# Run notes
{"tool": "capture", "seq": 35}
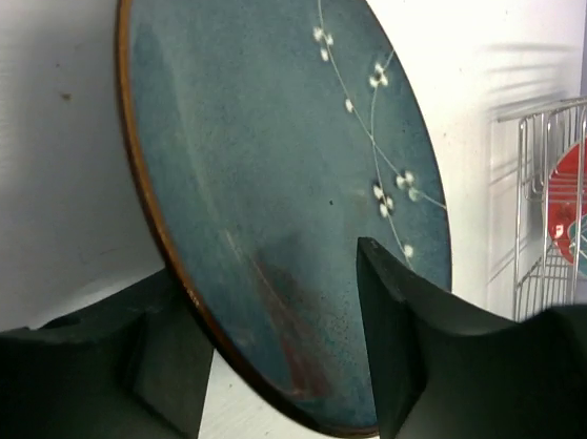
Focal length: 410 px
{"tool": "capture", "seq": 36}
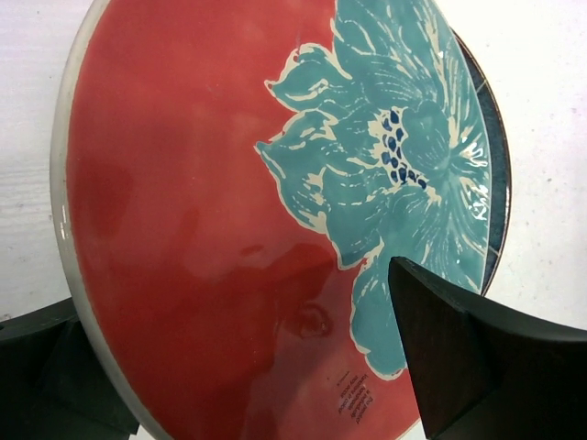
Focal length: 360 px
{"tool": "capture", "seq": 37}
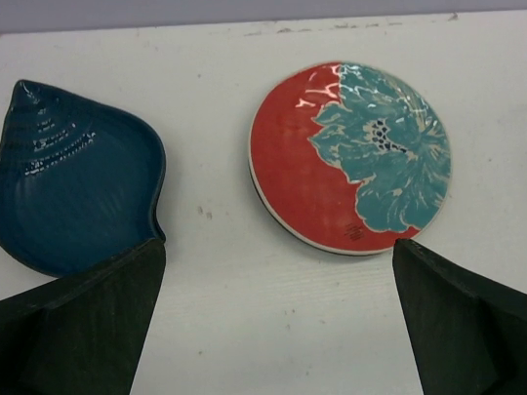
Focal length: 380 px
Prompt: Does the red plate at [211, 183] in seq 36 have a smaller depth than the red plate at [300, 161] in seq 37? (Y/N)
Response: Y

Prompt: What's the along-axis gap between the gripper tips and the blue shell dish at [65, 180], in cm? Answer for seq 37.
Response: 15.3 centimetres

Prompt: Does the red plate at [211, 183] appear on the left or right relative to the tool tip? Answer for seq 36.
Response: left

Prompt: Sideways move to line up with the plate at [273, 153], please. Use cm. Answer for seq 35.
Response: 0.8 centimetres to the left

